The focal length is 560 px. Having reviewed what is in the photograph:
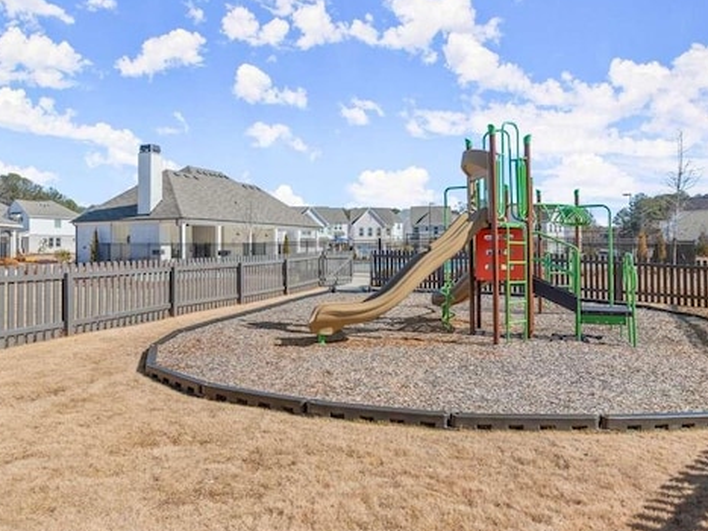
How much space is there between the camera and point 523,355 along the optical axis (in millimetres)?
7973

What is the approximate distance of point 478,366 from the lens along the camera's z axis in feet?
24.1

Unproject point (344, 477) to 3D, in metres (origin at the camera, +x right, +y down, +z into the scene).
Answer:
(-0.07, 1.49, 4.00)

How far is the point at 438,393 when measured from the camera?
601 centimetres

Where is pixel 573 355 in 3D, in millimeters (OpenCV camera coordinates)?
(3099, 1269, 8021)

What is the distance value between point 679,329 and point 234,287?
34.6 feet

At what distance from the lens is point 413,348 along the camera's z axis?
8571mm

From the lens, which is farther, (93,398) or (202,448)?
(93,398)

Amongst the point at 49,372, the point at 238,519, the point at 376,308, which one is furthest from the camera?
the point at 376,308

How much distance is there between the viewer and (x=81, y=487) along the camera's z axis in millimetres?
3836

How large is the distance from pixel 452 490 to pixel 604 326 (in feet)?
27.4

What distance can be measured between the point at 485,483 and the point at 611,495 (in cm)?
79

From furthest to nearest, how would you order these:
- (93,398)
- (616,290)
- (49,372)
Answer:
(616,290) → (49,372) → (93,398)

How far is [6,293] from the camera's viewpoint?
29.5 feet

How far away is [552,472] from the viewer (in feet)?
13.4

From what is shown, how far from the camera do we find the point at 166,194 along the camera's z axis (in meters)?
32.7

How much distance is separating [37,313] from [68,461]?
625 centimetres

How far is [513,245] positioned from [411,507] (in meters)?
7.00

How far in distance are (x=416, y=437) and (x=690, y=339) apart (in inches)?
271

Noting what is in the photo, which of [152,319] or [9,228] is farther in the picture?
[9,228]

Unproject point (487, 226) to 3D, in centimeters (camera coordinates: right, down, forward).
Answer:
(225, -66, 951)

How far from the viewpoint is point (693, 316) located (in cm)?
1221

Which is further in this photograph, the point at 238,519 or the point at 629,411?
the point at 629,411
